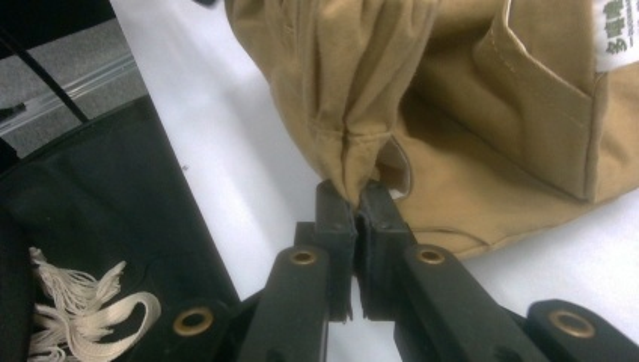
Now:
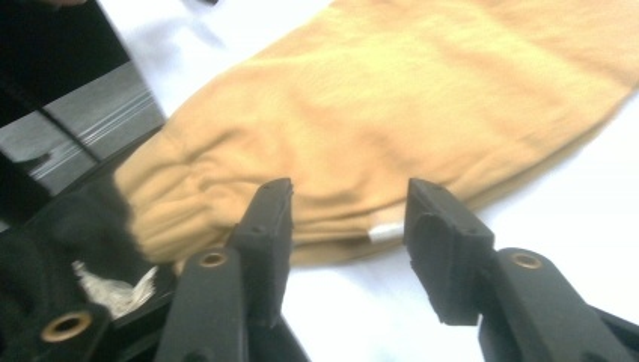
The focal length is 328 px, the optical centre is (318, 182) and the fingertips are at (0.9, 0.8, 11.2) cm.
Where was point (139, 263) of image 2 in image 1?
[106, 254]
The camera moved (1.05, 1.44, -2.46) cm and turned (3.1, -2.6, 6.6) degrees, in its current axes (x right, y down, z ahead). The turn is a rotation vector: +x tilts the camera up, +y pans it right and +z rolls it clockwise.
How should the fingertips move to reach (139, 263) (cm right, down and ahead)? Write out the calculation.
Match in image 1: (106, 254)
Lens distortion: small
Corrected for the turn = (106, 254) rotated by (-3.1, 2.6, -6.6) degrees = (134, 293)
Shift in y = 293 - 263 = 30 px
Pixels from centre = 293 - 182 = 111 px
Depth = (focal length * move down - pixels from centre * move ahead) / shift = (328 * 1.44 - 111 * (-2.46)) / 30 = (472.32 - (-273.06)) / 30 = 745.38 / 30 = 24.8 cm
Right of the camera = (x - centre x) * depth / focal length = (139 - 318) * 24.8 / 328 = -13.5 cm
Down from the camera = (y - centre y) * depth / focal length = (263 - 182) * 24.8 / 328 = 6.1 cm
Offset = (right, down, depth) - fingertips = (-13.5, 6.1, 24.8) - (0.9, 0.8, 11.2) = (-14.4, 5.3, 13.6) cm
Between the fingers? no
